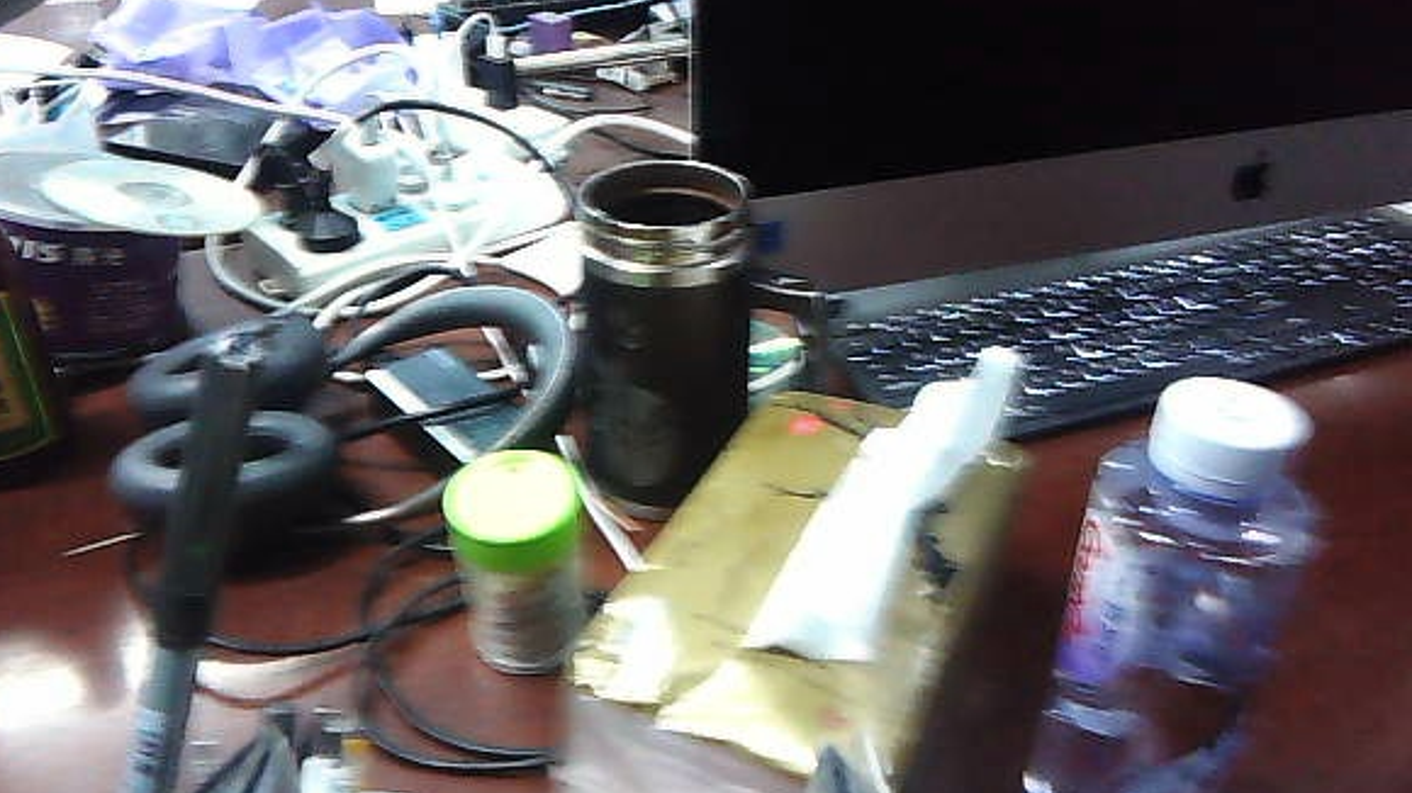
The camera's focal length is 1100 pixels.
> I'm curious how wide the thermos mug is. I need it in cm. Answer in a sentence.
My estimate is 7.6 centimeters.
> How long is the thermos mug in actual size? I need it in cm. Tell me briefly.
Around 17.1 centimeters long.
